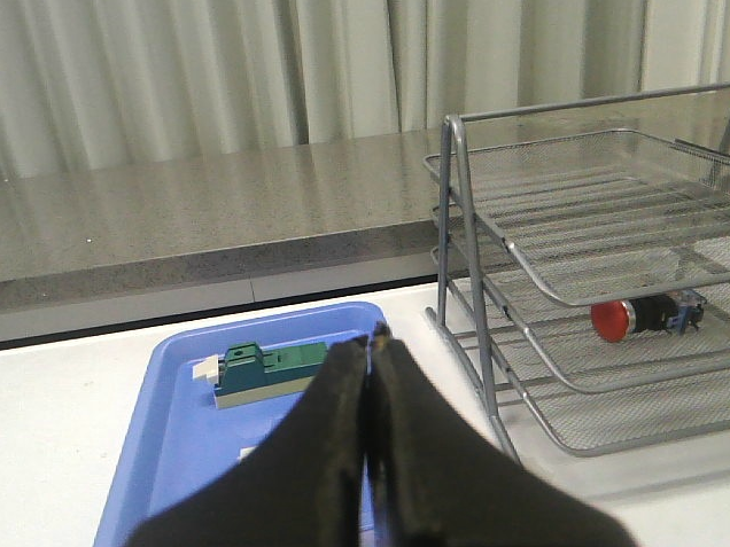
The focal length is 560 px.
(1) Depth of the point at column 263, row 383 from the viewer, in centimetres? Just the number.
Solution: 57.1
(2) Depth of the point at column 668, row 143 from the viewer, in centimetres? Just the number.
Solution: 60.6
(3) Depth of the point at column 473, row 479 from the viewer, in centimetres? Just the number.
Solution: 6.8
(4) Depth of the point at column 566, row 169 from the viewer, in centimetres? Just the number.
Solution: 67.4
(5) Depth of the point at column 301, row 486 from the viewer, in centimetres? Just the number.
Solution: 6.7
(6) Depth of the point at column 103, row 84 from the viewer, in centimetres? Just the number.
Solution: 118.3
